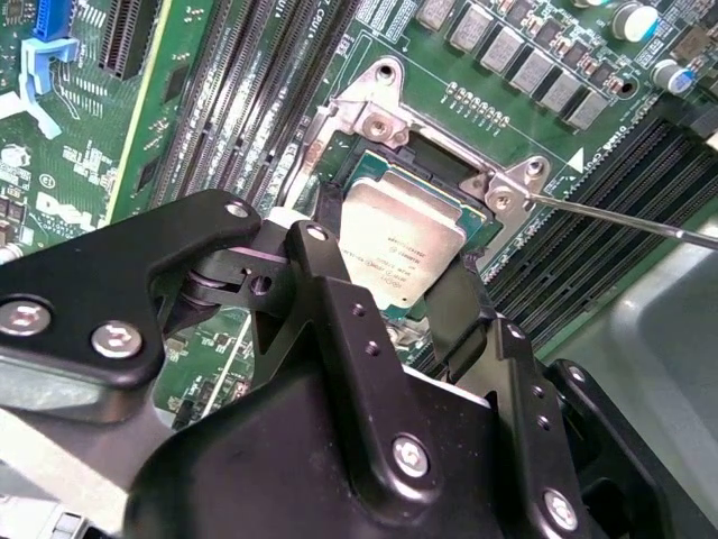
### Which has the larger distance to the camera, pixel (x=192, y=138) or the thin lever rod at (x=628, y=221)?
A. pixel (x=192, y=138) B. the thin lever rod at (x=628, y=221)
A.

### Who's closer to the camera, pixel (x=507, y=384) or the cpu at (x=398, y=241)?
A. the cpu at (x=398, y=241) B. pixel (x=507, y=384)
B.

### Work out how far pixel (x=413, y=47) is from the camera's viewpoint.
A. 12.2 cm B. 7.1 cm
A.

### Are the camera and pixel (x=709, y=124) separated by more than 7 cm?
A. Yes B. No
A.

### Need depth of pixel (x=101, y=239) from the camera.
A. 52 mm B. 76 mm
B.

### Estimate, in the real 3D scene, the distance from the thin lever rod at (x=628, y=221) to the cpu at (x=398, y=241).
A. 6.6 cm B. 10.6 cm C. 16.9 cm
A.

